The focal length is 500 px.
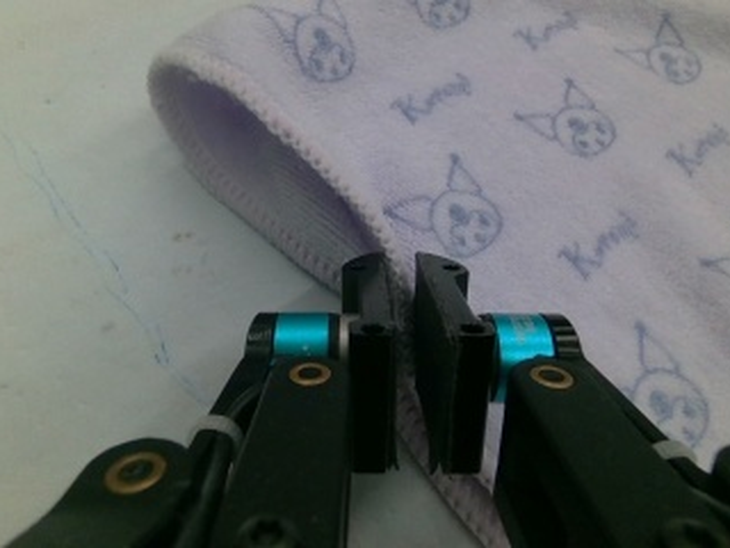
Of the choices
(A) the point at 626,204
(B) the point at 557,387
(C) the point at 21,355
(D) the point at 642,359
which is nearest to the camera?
(B) the point at 557,387

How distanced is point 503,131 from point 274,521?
126mm

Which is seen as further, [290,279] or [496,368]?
[290,279]

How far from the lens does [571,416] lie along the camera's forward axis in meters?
0.063

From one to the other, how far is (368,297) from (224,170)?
42 millimetres

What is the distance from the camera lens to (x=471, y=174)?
5.34 inches

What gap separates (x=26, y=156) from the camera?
119mm

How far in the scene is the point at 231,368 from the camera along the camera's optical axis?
104 mm

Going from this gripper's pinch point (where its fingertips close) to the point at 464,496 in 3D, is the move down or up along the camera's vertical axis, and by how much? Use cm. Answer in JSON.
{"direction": "down", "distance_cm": 3.1}

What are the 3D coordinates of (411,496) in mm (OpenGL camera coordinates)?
(9, -42, -94)

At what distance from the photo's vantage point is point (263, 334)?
0.079 meters

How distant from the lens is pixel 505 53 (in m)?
0.157

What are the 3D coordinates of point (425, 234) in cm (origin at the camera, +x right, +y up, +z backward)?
(1.3, 0.9, -11.0)

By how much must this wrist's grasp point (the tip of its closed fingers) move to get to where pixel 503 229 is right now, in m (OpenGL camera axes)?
(0.030, 0.019, -0.017)

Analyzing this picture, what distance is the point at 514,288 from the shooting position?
0.122 m

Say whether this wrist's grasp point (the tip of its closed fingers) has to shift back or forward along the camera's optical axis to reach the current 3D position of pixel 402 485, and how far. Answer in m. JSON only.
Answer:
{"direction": "back", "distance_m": 0.020}

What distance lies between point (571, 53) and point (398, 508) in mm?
148

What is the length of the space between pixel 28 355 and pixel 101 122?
6.3cm

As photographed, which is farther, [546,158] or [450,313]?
[546,158]

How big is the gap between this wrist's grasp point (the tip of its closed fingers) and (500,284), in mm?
29

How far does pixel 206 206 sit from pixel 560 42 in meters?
0.126

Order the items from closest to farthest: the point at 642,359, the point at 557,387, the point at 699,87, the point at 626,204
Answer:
1. the point at 557,387
2. the point at 642,359
3. the point at 626,204
4. the point at 699,87

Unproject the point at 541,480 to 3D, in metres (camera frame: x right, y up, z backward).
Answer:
(0.022, -0.026, -0.062)

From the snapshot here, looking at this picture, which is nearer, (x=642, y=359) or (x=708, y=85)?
(x=642, y=359)

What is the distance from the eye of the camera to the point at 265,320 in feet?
0.266

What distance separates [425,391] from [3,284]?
9.2cm

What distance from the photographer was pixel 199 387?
0.101 m
